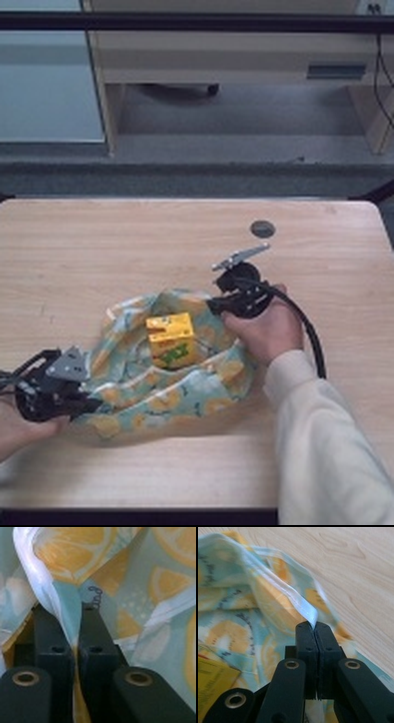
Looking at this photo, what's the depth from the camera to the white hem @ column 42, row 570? 92 millimeters
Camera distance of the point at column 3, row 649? 93 millimeters
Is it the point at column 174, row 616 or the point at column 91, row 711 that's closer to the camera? The point at column 91, row 711
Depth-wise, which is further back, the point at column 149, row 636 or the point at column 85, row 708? The point at column 149, row 636
